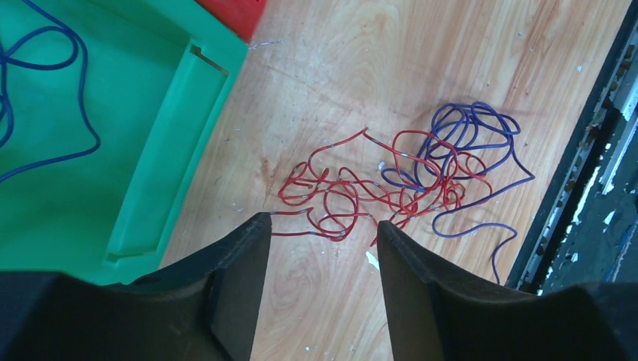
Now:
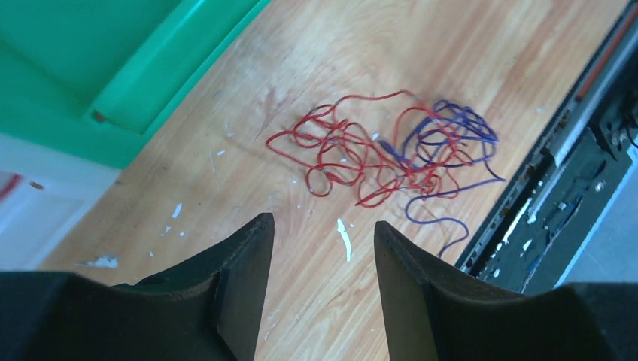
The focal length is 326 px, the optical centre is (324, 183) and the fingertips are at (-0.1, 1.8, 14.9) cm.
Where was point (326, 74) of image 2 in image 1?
[311, 127]
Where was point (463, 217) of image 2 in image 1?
[511, 213]
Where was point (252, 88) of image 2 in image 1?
[246, 165]
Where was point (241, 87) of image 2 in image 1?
[236, 167]
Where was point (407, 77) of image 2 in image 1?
[398, 97]
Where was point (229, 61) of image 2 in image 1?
[219, 148]
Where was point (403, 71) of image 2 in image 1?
[392, 92]
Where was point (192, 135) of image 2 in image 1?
[208, 221]
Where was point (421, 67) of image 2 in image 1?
[411, 80]
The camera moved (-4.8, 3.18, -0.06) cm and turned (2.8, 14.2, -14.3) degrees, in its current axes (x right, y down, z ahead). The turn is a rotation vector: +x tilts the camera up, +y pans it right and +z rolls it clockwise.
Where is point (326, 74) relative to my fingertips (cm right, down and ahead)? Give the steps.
Same point in image 1: (311, 127)
Lens distortion: small
With the camera's turn undone = (311, 127) rotated by (-2.8, -14.2, 14.3) degrees = (242, 130)
Shift in x = 242 - 326 = -84 px
Pixels from centre = 242 - 324 = -82 px
Depth = (focal length * move right - pixels from centre * move ahead) / shift = (326 * (-4.8) - (-82) * (-0.06)) / (-84) = (-1564.8 - 4.92) / (-84) = -1569.72 / (-84) = 18.7 cm
Right of the camera = (x - centre x) * depth / focal length = (326 - 324) * 18.7 / 326 = 0.1 cm
Down from the camera = (y - centre y) * depth / focal length = (74 - 183) * 18.7 / 326 = -6.3 cm
Offset = (right, down, depth) - fingertips = (0.1, -6.3, 18.7) - (-0.1, 1.8, 14.9) = (0.2, -8.1, 3.8) cm
Is that point where the fingertips would close? no
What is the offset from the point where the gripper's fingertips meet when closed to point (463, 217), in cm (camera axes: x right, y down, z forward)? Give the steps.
Same point in image 1: (511, 213)
Lens distortion: small
With the camera's turn undone = (511, 213) rotated by (-2.8, -14.2, 14.3) degrees = (404, 257)
Shift in x = 404 - 463 = -59 px
Pixels from centre = 404 - 324 = 80 px
Depth = (focal length * move right - pixels from centre * move ahead) / shift = (326 * (-4.8) - 80 * (-0.06)) / (-59) = (-1564.8 - (-4.8)) / (-59) = -1560 / (-59) = 26.4 cm
Right of the camera = (x - centre x) * depth / focal length = (463 - 324) * 26.4 / 326 = 11.3 cm
Down from the camera = (y - centre y) * depth / focal length = (217 - 183) * 26.4 / 326 = 2.8 cm
Offset = (right, down, depth) - fingertips = (11.3, 2.8, 26.4) - (-0.1, 1.8, 14.9) = (11.4, 1.0, 11.5) cm
Is that point where the fingertips would close? no
